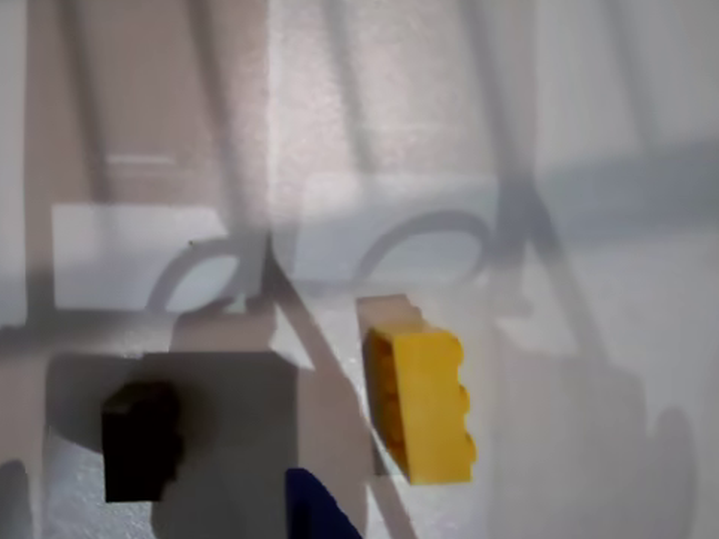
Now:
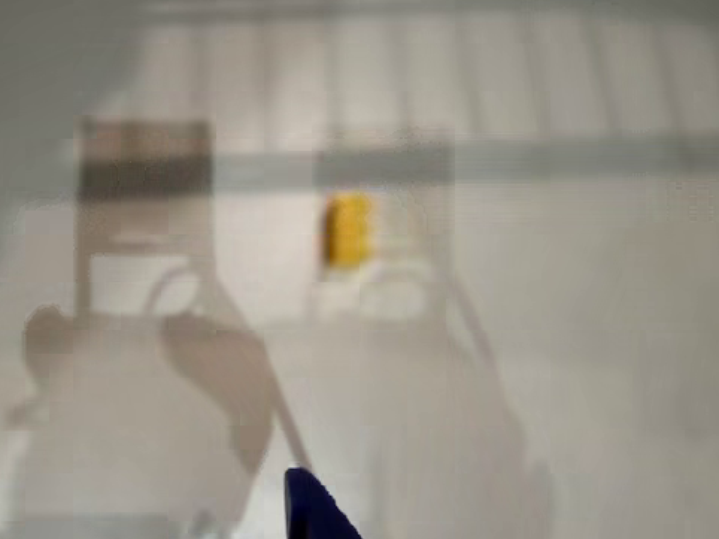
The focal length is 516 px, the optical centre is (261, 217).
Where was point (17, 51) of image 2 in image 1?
out of view
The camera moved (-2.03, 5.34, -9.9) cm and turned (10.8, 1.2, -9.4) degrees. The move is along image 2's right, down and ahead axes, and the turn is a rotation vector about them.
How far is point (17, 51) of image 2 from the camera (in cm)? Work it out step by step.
In image 1: out of view, so can't triangulate
Depth: about 22.5 cm
